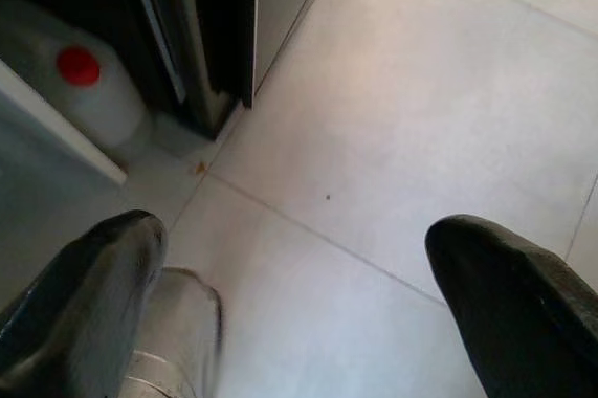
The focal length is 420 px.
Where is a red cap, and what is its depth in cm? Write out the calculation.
Location: (81, 68)
Edges: (57, 66), (100, 66)
Apparent size = 100 - 57 = 43 px
Physical size ≈ 4.5 cm
Distance = focal length · physical size / apparent size = 420 · 4.5 / 43 = 44.0 cm
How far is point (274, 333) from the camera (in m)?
0.64
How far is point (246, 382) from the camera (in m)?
0.62
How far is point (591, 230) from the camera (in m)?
0.71
